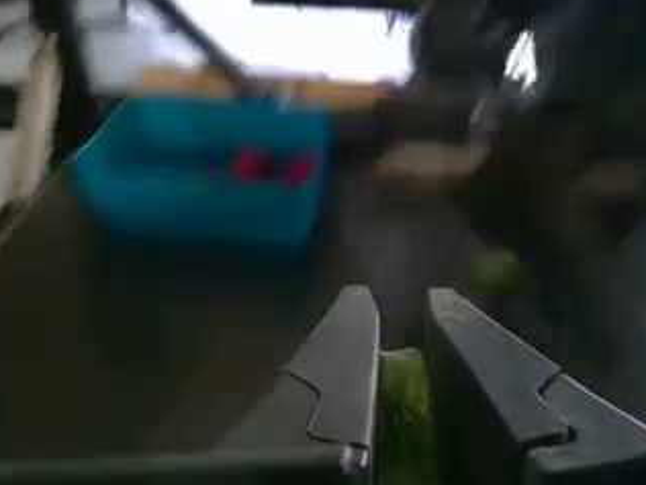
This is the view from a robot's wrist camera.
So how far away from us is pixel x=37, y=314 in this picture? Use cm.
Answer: 47.3
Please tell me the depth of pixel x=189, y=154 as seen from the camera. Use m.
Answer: 0.606
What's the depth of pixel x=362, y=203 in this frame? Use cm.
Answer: 57.3
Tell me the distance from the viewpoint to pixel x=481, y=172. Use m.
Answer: 0.233
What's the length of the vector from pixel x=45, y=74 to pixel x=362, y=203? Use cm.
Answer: 30.0
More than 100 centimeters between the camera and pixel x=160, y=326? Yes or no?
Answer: no
